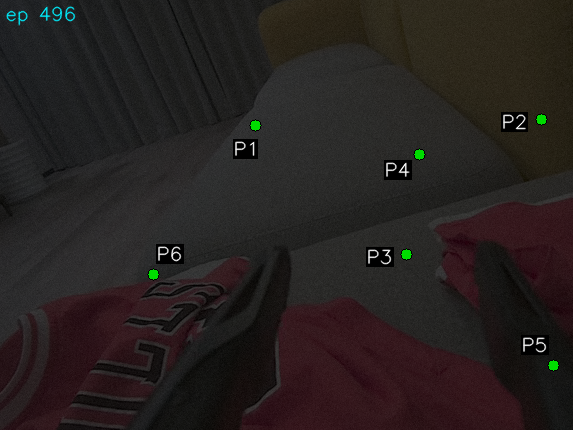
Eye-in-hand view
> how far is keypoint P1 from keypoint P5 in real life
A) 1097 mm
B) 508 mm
A
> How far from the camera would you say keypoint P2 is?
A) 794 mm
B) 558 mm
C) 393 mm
B
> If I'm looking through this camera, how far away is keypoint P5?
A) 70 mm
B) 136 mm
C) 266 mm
A
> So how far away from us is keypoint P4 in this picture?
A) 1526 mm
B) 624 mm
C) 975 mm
B
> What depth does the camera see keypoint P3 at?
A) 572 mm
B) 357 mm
B
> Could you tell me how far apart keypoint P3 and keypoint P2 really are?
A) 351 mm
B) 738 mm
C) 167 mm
A
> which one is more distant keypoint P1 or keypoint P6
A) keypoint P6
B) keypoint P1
B
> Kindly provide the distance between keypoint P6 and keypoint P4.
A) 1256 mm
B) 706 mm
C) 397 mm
C
